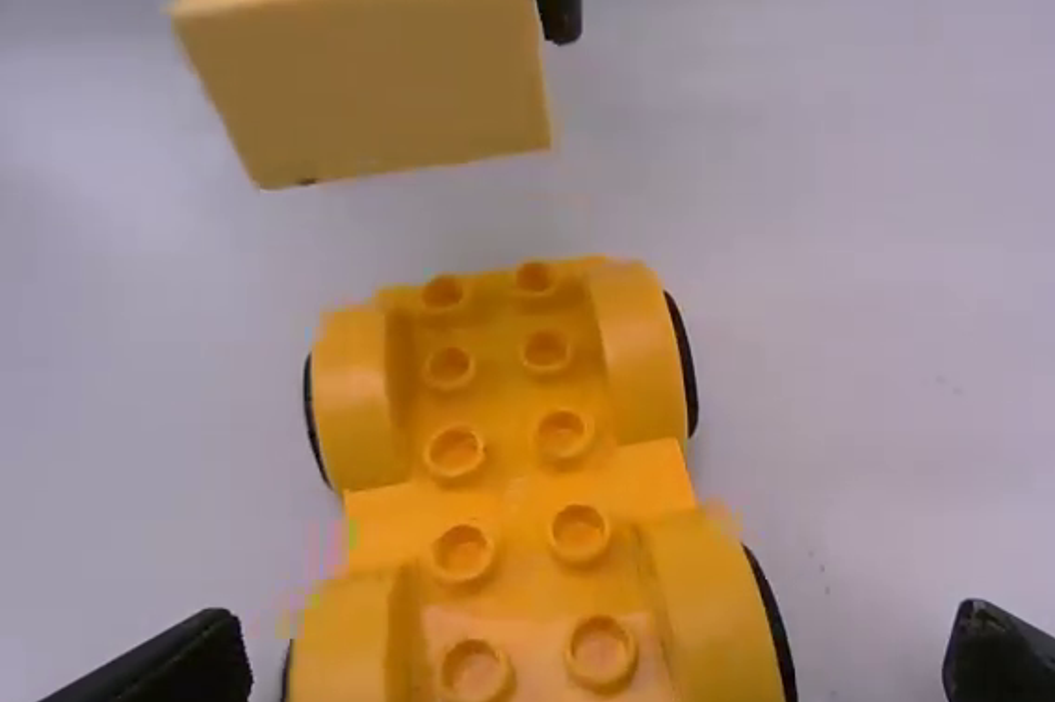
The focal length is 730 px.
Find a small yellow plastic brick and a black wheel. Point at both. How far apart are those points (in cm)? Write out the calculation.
Small yellow plastic brick: pixel (353, 51), depth ≈ 6.5 cm
Black wheel: pixel (762, 584), depth ≈ 9.4 cm
Offset in the image plane ≈ 7.1 cm
Depth offset = 9.4 − 6.5 = 2.9 cm
Total distance = √(offset in the image plane² + depth offset²) = √(7.1² + 2.9²) = 7.7 cm
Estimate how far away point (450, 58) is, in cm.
6.7
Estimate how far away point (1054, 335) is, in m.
0.146
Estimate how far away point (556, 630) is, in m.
0.094
